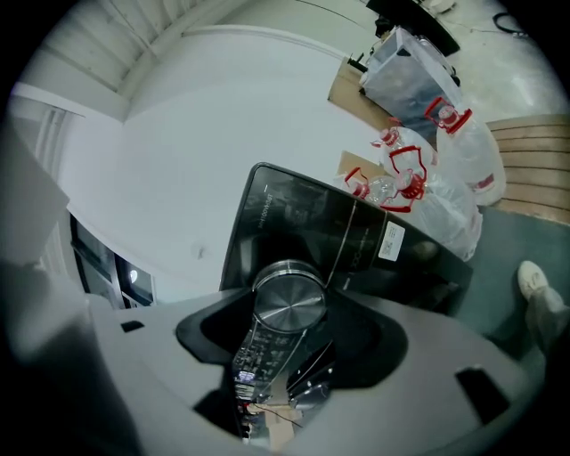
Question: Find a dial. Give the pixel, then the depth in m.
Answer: 288,301, 0.095 m

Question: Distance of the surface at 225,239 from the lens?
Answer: Looks like 0.851 m.

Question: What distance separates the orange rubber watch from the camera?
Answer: The camera can't see the orange rubber watch from here.

